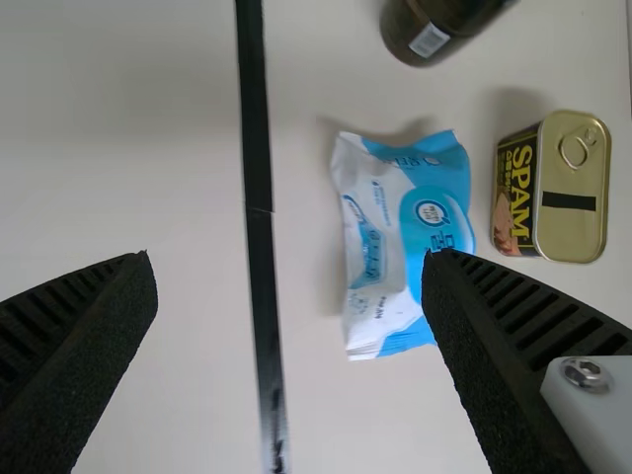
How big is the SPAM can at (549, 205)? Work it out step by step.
Physical size: about 9.8 cm
Endpoints: (547, 258), (555, 112)
Apparent size = sqrt((555 - 547)^2 + (258 - 112)^2) = 146 px
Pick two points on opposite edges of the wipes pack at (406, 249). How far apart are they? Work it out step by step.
Physical size: about 13.2 cm
Endpoints: (398, 146), (415, 347)
Apparent size = sqrt((415 - 398)^2 + (347 - 146)^2) = 202 px
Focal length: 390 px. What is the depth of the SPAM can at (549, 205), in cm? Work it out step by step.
Depth = focal length * physical size / apparent size = 390 * 9.8 / 146 = 26.2 cm
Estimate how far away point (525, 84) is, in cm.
30.7
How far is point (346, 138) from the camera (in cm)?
27.3
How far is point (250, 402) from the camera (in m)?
0.261
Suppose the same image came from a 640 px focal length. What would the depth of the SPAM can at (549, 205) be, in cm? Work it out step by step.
Depth = focal length * physical size / apparent size = 640 * 9.8 / 146 = 43.0 cm
